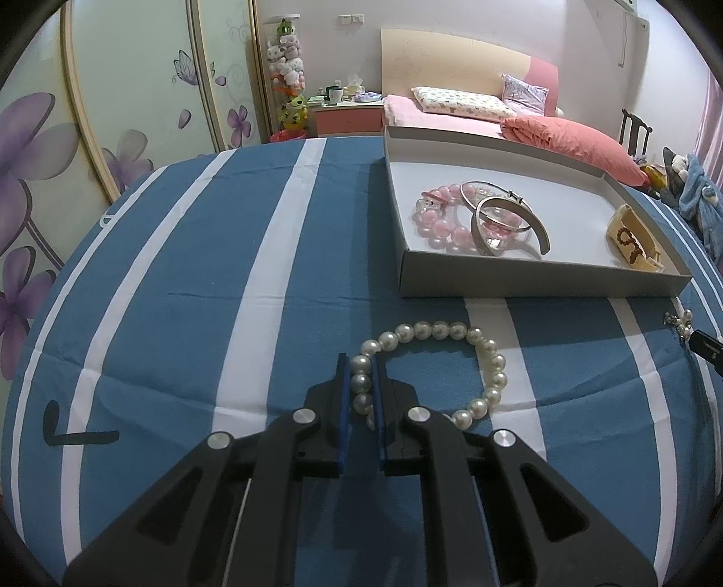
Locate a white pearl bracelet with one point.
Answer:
[475, 356]

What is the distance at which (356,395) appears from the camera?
120mm

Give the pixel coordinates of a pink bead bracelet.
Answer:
(436, 225)

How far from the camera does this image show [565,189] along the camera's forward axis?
0.254 m

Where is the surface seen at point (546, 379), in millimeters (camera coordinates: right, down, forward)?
(99, 45, 120)

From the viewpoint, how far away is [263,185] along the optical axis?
24.7 cm

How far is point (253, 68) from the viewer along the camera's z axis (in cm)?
133.0

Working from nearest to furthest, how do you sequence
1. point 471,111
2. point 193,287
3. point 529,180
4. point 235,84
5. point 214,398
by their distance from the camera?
1. point 214,398
2. point 193,287
3. point 529,180
4. point 235,84
5. point 471,111

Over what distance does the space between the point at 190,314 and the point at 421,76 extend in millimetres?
2137

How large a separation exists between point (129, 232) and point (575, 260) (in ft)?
1.426

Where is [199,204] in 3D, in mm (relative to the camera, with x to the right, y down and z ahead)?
(-162, -91, 236)

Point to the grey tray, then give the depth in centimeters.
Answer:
(519,281), 13.9 centimeters

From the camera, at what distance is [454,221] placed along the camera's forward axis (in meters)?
0.195

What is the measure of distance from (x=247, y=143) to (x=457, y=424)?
1.907 metres

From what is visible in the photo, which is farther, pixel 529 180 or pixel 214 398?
pixel 529 180

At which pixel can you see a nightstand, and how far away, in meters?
(348, 113), 1.522 meters

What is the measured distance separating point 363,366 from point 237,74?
1.860 meters

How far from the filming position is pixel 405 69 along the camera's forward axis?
1.465 m

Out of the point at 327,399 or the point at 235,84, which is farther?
the point at 235,84

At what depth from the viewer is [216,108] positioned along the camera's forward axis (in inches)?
39.62

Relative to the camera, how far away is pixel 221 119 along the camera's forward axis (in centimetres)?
110.7
